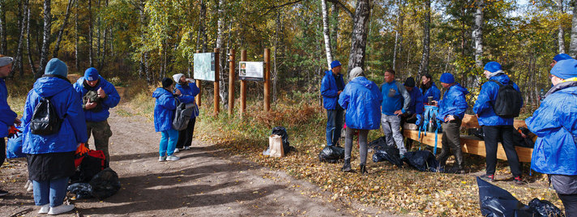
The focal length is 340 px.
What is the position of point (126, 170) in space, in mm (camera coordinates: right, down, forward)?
(-2985, 1144, 6325)

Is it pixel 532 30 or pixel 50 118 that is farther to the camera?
pixel 532 30

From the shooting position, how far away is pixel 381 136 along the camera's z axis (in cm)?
829

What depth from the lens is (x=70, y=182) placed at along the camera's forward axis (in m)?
5.09

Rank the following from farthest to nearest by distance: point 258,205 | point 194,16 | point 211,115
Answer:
1. point 194,16
2. point 211,115
3. point 258,205

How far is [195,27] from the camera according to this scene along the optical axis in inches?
688

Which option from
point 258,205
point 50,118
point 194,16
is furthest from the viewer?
point 194,16

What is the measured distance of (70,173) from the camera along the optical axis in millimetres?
4083

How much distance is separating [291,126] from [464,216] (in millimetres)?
5452

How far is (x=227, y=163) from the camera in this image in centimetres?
679

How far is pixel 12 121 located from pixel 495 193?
20.1 feet

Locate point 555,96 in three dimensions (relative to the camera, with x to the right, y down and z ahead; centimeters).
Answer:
(251, -11, 320)

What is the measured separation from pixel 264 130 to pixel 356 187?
13.5 feet

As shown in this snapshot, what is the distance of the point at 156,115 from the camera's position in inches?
267

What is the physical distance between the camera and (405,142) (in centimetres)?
781

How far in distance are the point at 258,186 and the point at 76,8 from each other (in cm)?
2808

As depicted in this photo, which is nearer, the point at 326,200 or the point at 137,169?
the point at 326,200

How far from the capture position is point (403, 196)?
4859mm

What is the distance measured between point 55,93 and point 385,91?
223 inches

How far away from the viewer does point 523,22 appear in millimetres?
11774

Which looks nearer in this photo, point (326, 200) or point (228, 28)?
point (326, 200)

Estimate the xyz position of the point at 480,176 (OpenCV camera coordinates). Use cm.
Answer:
(334, 118, 589)

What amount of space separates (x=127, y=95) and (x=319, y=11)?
11862 millimetres
